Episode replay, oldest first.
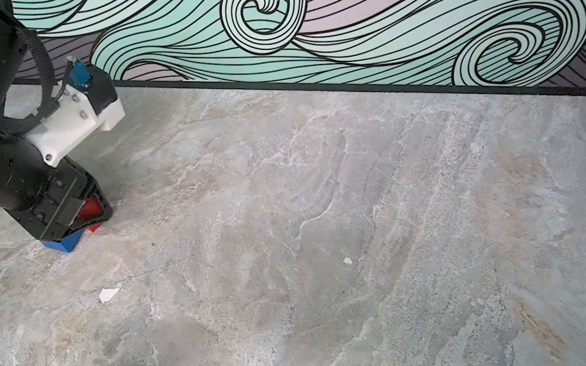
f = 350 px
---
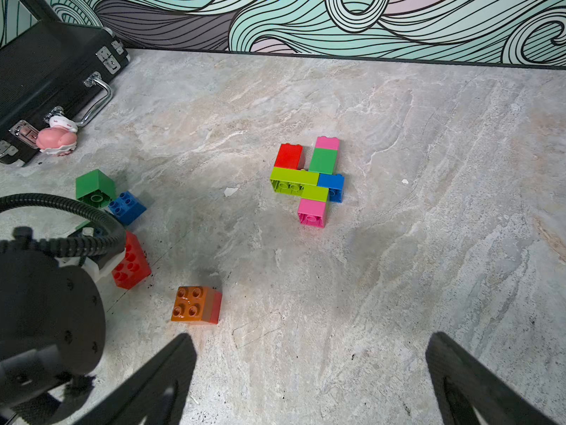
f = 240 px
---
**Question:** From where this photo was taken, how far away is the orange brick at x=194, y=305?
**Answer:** 24.9cm.

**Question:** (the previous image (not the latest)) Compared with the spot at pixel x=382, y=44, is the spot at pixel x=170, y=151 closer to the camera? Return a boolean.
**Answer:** True

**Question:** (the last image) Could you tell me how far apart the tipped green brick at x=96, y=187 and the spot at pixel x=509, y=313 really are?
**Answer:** 53.7cm.

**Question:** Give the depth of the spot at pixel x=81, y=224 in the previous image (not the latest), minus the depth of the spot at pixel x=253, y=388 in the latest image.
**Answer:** 9.4cm.

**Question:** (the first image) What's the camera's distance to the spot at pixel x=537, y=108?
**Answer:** 54.2cm.

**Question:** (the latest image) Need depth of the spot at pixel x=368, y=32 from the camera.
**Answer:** 44.9cm.

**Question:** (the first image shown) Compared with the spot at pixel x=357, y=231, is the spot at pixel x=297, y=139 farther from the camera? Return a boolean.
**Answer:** True

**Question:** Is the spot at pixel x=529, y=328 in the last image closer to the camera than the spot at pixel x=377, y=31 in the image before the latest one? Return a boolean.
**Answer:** True

